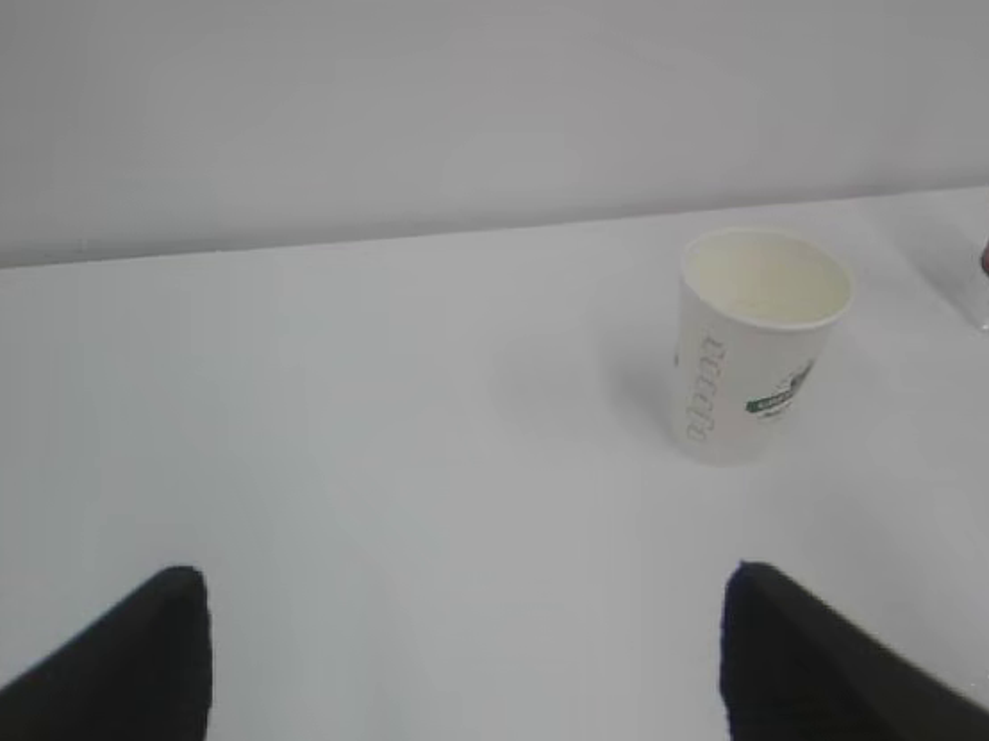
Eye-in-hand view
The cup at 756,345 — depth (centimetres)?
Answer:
Roughly 43.9 centimetres
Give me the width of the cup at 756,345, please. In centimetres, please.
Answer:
Roughly 7.6 centimetres
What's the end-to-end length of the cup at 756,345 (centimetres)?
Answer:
Roughly 12.3 centimetres
